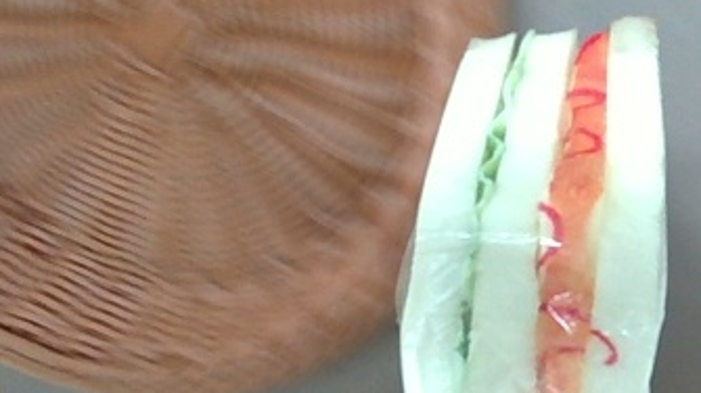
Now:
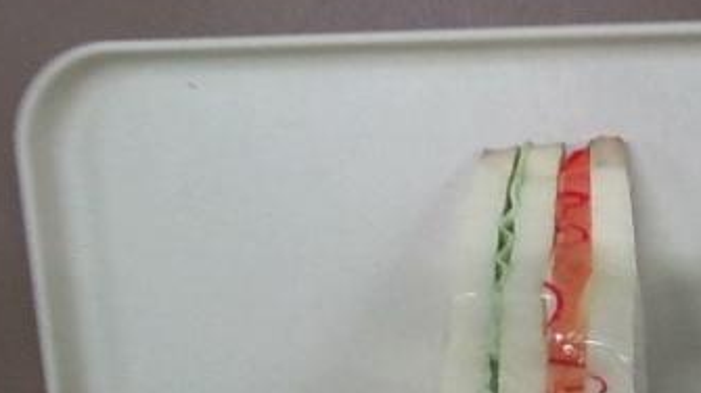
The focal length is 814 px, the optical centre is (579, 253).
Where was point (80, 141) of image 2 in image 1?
out of view
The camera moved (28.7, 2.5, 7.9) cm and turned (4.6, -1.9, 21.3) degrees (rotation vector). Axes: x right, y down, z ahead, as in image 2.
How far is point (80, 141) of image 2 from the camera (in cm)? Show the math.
In image 1: out of view, so can't triangulate
Depth ≈ 26.8 cm
